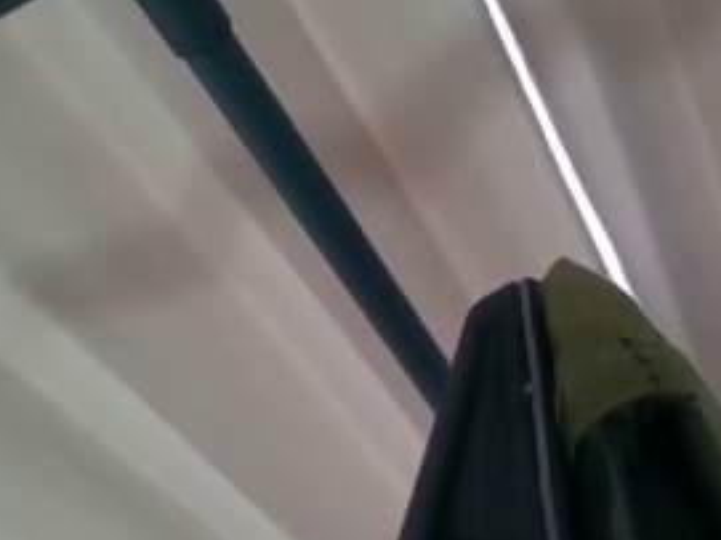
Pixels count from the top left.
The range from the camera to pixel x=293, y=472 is 88.5 cm.
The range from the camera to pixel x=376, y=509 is 94.3 cm.
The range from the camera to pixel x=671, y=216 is 70.7 cm.
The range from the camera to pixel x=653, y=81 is 66.1 cm.
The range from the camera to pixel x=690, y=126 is 69.4 cm.
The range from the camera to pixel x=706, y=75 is 66.4 cm.
